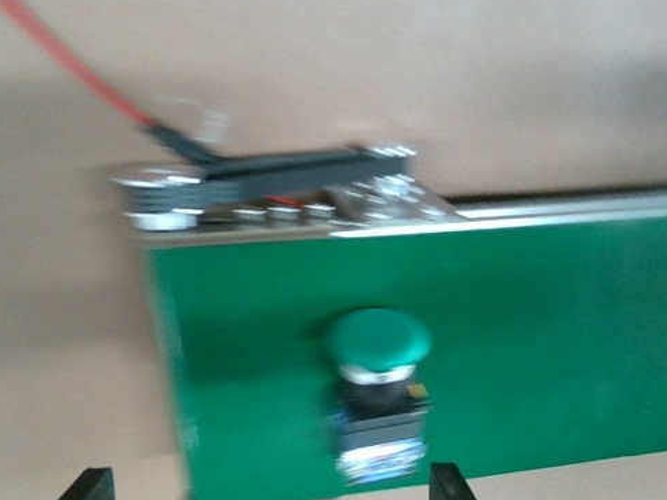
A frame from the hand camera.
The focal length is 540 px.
Give me the width of the green-capped button, please. (in cm) No need to be exact.
-> 3cm
What length does the green-capped button have?
A) 5cm
B) 3cm
-> A)
Checking: how far is the green-capped button from my camera right now?
A) 24cm
B) 7cm
C) 13cm
-> A)
